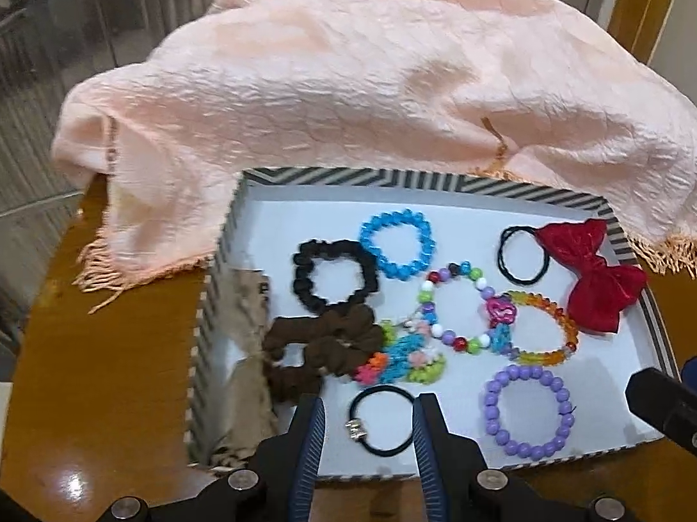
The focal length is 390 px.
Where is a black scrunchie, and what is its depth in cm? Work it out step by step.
Pixel: (314, 249)
Opposite edges: (294, 277), (377, 277)
Span in pixels = 377 - 294 = 83 px
Actual span ~ 5.9 cm
Distance = focal length * actual span / span in pixels = 390 * 5.9 / 83 = 27.7 cm
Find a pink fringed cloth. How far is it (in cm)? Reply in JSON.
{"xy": [400, 58], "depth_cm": 28.7}
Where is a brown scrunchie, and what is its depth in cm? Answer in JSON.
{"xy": [339, 341], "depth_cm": 23.8}
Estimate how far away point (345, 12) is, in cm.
33.3
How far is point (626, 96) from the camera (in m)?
0.282
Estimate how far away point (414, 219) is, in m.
0.313
